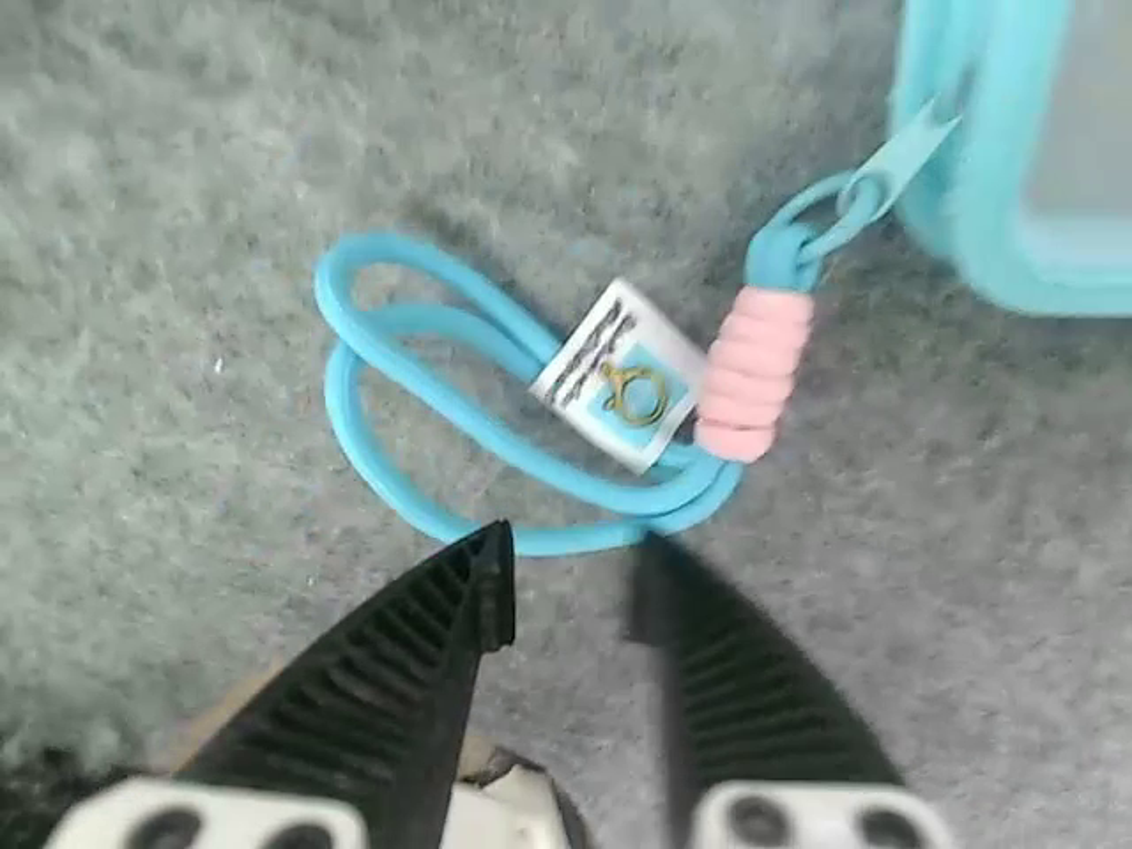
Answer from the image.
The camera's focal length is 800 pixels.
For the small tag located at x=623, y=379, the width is 2.9 centimeters.
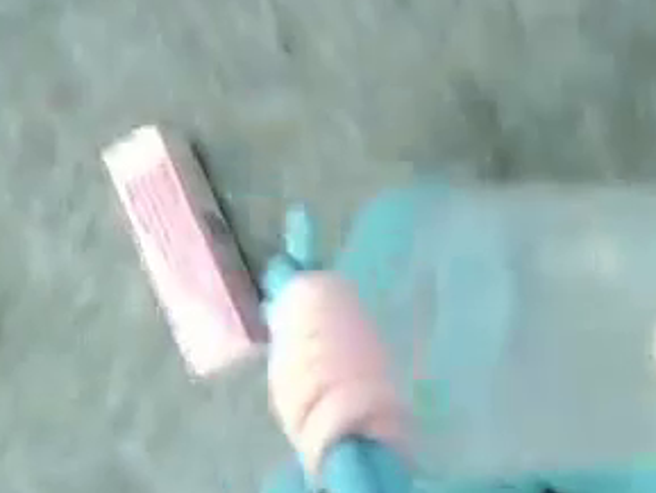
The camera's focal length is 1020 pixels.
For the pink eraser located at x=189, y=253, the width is 2.0 centimeters.
